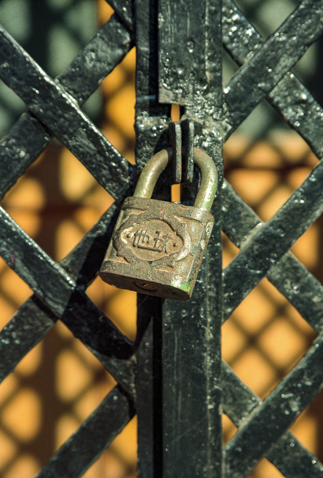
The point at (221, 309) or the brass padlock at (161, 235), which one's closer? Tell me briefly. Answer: The brass padlock at (161, 235), I think.
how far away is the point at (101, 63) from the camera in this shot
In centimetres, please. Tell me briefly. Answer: 38.6 centimetres from the camera.
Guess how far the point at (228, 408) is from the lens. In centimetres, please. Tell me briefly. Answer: Maybe 41.0 centimetres.
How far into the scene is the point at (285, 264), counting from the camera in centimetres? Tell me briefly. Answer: About 41.2 centimetres.
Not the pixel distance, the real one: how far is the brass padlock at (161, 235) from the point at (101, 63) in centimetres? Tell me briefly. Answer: That's roughly 11.9 centimetres.
